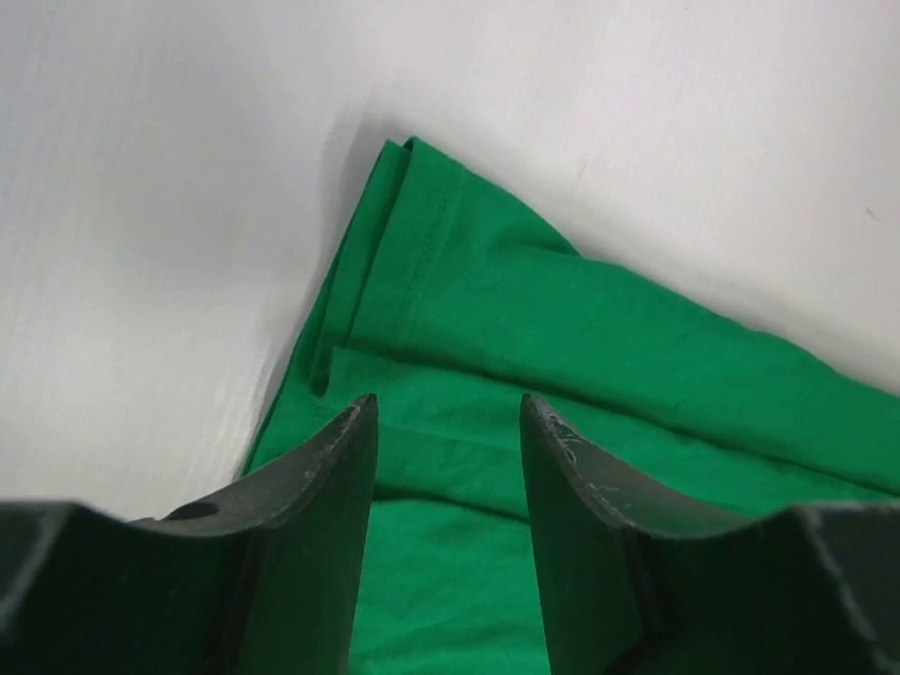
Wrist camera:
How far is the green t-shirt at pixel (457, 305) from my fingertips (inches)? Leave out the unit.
2.3

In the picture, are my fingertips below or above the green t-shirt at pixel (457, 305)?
below

